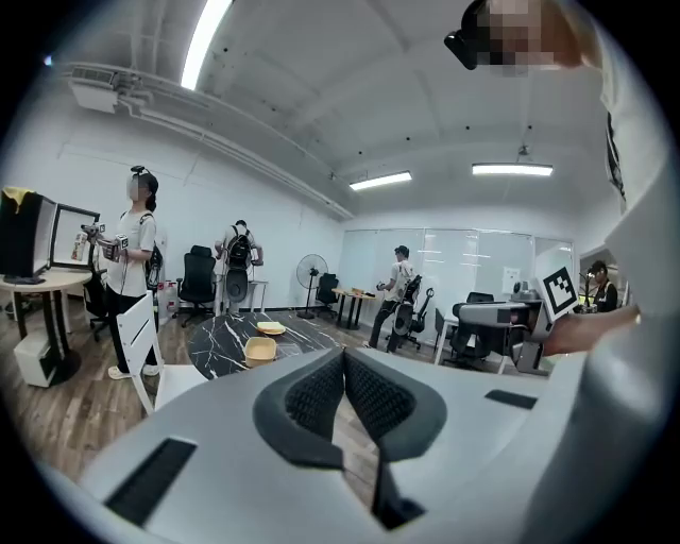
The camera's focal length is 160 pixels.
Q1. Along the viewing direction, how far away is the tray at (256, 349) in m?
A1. 0.60

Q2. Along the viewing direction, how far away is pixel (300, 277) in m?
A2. 3.45

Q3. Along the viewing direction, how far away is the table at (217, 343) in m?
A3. 0.56

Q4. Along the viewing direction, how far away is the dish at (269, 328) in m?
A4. 0.79

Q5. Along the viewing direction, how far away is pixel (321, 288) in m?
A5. 4.05

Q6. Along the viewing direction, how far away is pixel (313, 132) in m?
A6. 2.57

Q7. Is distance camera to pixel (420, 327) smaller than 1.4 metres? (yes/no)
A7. no

